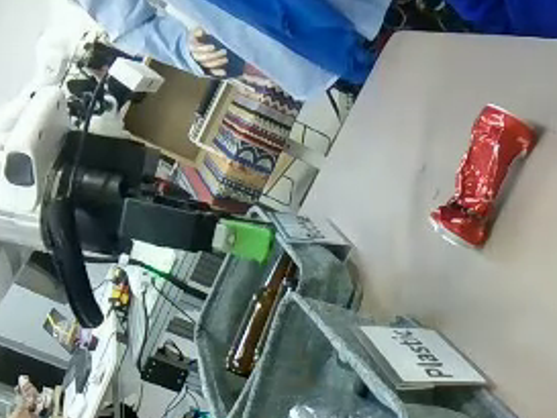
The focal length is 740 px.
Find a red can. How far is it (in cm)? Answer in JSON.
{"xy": [500, 137], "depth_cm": 62.1}
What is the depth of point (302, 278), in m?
0.793
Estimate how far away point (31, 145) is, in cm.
46.7
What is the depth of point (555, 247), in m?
0.559
